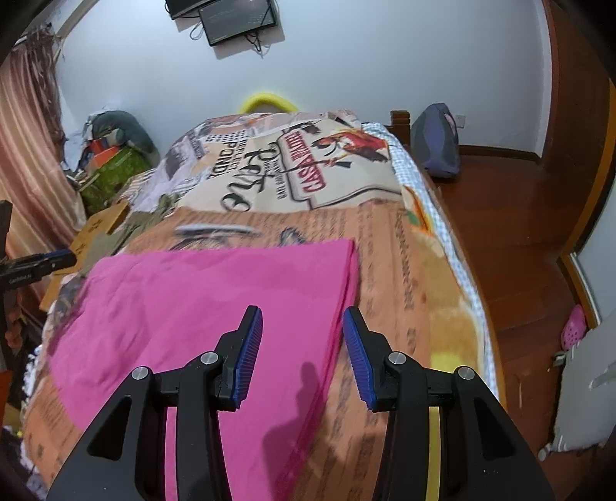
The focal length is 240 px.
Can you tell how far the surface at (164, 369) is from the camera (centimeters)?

16.8 centimeters

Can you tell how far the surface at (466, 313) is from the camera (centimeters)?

20.8 centimeters

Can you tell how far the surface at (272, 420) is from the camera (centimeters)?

14.4 centimeters

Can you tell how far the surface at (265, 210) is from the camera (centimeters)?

34.4 centimeters

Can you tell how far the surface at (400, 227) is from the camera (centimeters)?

27.4 centimeters

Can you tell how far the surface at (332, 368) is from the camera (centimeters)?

17.3 centimeters

